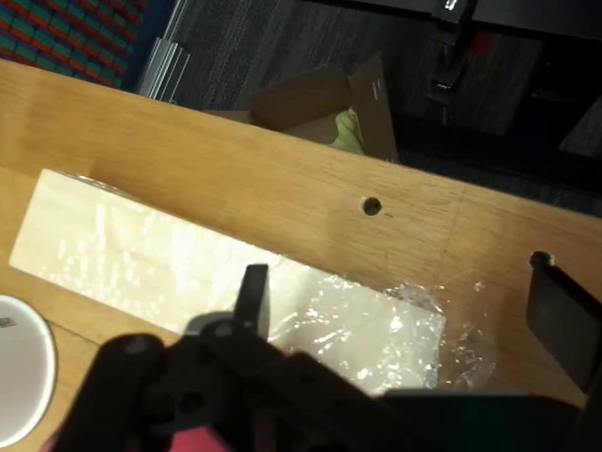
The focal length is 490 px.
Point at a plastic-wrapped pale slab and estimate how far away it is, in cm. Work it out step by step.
Position in the image: (122, 253)
Opposite edges: (25, 214), (434, 371)
Span in pixels = √((434 - 25)² + (371 - 214)²) = 438 px
True span ≈ 21.1 cm
Distance = focal length × true span / span in pixels = 490 × 21.1 / 438 = 23.6 cm
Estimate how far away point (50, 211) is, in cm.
24.5
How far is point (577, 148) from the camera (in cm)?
104.0
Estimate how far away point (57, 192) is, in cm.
24.5
